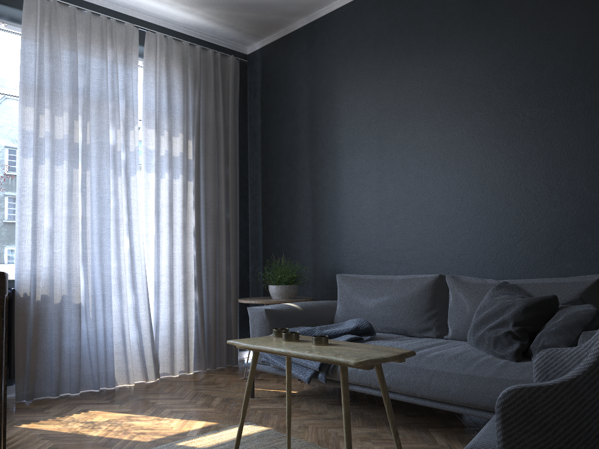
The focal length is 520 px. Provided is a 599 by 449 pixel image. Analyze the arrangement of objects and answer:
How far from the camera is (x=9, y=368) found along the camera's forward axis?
3408mm

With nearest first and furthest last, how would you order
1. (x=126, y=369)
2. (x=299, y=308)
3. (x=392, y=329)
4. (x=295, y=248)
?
1. (x=392, y=329)
2. (x=299, y=308)
3. (x=126, y=369)
4. (x=295, y=248)

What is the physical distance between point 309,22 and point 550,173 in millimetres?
2501

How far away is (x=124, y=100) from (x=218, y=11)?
1.12 metres

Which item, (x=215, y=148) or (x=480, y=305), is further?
(x=215, y=148)

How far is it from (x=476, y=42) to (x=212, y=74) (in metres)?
2.26

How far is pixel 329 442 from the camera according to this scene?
8.23 ft

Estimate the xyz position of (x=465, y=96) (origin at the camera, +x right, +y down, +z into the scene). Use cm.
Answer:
(107, -88, 335)

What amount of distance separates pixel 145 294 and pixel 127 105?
1.46m

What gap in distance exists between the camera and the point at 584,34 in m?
2.83

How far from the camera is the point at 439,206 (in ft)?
11.4

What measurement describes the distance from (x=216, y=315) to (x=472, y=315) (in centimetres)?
234

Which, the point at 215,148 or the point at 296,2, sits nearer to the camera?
the point at 296,2

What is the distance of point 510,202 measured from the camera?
3.11 m

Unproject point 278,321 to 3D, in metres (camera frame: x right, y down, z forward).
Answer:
(-0.14, 0.58, 3.40)

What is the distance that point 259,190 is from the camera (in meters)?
4.89

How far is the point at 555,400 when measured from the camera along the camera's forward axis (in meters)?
1.14

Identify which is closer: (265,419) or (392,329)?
(265,419)

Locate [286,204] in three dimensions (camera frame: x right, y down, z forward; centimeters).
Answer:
(-12, -25, 460)

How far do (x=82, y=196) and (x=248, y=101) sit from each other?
6.55 ft

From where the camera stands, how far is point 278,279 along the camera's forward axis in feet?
12.5

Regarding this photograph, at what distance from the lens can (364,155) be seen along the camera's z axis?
13.0ft

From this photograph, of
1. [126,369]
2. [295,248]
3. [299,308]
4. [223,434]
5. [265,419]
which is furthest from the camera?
[295,248]
